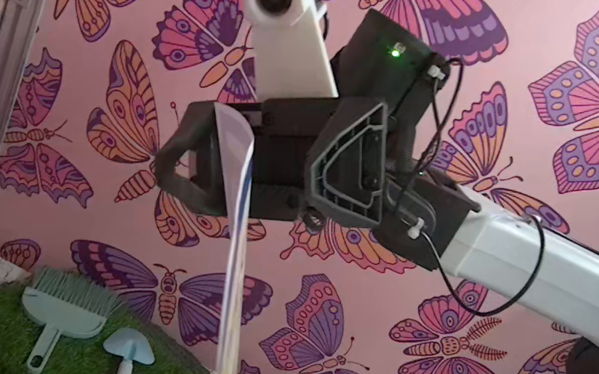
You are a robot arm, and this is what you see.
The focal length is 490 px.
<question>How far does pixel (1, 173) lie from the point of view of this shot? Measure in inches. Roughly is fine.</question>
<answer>28</answer>
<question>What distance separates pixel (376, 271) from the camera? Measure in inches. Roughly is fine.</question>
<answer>29</answer>
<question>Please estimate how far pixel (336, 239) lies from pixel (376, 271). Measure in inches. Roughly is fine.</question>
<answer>3</answer>
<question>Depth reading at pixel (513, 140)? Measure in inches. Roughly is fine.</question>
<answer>27</answer>
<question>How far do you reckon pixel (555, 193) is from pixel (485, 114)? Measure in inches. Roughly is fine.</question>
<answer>6</answer>
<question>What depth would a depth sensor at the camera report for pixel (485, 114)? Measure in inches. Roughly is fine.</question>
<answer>27</answer>
